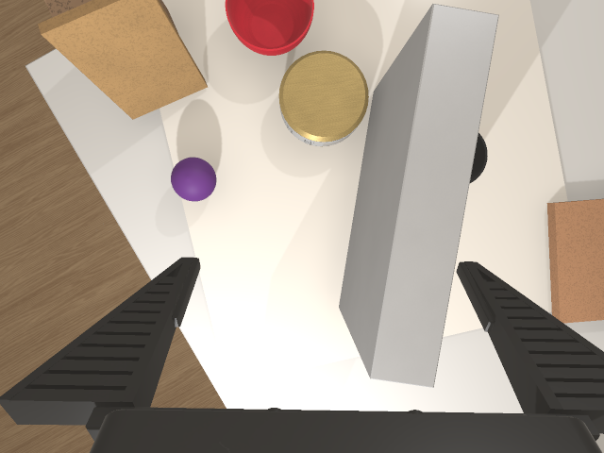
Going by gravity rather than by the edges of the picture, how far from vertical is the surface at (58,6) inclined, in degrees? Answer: 90
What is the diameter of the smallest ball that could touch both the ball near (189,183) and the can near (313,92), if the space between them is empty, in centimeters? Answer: 8.4
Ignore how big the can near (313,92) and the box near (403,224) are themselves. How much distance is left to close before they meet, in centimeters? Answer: 0.8
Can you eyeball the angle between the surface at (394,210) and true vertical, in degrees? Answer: 1
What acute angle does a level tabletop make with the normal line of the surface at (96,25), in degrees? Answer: 17
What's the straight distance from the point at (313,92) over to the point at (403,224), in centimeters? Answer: 18.3
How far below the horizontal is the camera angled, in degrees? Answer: 87
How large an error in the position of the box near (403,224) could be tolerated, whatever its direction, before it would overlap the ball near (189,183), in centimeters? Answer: 14.1
